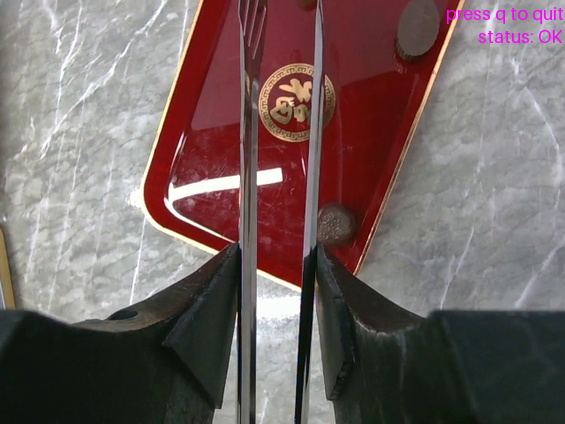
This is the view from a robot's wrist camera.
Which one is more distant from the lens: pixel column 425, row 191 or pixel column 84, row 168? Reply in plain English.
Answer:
Between pixel column 425, row 191 and pixel column 84, row 168, the one lying at greater depth is pixel column 84, row 168.
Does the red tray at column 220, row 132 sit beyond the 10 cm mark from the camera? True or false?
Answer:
True
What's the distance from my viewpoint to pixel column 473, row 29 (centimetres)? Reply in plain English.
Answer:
The z-distance from the camera to pixel column 473, row 29 is 22.4 cm.
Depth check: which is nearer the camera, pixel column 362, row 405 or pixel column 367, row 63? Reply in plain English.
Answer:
Between pixel column 362, row 405 and pixel column 367, row 63, the lens is nearest to pixel column 362, row 405.
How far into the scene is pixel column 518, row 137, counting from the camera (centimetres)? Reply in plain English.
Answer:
Pixel column 518, row 137 appears at a camera distance of 22.0 cm.
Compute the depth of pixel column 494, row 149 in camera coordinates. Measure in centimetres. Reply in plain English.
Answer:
From the look of it, pixel column 494, row 149 is 22.3 cm from the camera.
